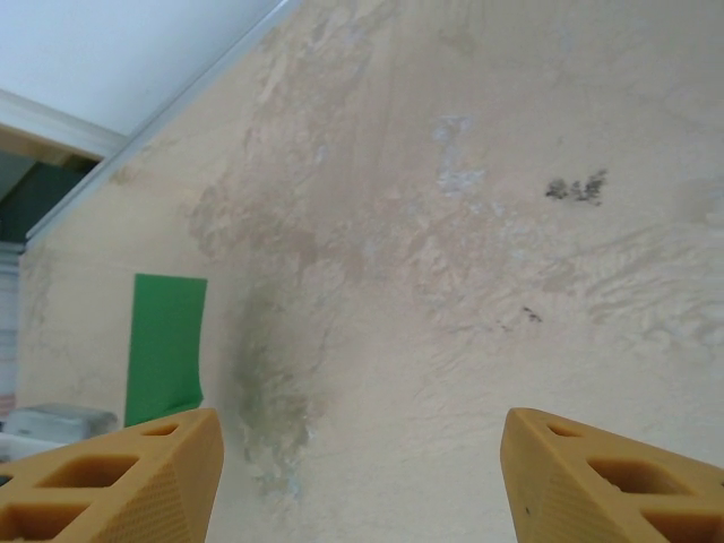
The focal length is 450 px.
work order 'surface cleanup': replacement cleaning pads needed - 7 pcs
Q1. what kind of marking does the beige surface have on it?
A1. blotchy stains and dark smudges

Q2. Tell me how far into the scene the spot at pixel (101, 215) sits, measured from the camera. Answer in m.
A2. approx. 0.575 m

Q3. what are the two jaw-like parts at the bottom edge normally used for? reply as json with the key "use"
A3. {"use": "gripping and picking up objects"}

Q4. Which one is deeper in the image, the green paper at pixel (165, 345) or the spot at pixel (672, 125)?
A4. the green paper at pixel (165, 345)

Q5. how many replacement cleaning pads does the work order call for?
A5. it calls for 7 pcs.

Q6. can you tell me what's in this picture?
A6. a view past two orange-yellow gripper fingers of a stained beige surface with a flat green piece lying on the left side.

